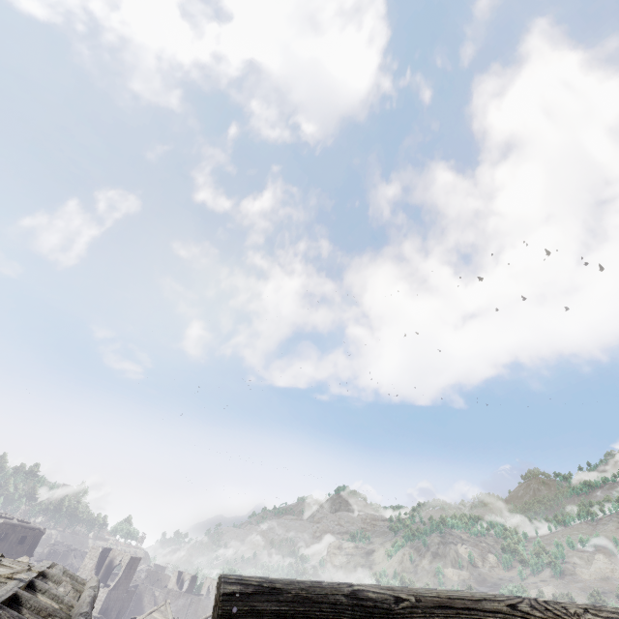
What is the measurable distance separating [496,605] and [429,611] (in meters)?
0.79

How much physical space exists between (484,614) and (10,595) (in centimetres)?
1175

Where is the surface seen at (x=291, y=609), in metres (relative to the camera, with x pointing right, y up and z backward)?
(-0.14, -2.33, -2.40)

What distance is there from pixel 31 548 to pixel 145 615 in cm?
2158

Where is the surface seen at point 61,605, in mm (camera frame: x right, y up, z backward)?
(-8178, -9773, -10203)

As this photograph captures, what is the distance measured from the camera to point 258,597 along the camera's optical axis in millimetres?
2398

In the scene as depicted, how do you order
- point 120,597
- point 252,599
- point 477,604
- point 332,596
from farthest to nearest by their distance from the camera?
point 120,597 → point 477,604 → point 332,596 → point 252,599

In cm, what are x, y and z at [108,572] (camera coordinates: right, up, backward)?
(-3305, -4324, -5097)

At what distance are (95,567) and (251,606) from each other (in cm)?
6647

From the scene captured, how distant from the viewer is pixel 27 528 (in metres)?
39.9

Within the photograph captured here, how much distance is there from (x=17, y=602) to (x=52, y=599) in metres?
2.36

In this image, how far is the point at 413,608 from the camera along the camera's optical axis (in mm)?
2686

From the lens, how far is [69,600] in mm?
10523

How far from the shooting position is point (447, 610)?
109 inches

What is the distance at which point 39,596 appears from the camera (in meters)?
10.1

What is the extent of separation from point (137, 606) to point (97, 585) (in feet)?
262

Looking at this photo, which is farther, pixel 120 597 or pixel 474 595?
pixel 120 597

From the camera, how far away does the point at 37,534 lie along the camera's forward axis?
4241 cm

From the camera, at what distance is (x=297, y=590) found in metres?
2.52

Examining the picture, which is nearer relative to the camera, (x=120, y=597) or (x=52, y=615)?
(x=52, y=615)

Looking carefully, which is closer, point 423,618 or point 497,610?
point 423,618

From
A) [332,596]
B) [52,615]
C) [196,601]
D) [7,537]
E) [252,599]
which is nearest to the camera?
[252,599]

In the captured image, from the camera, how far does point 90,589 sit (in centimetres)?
1162
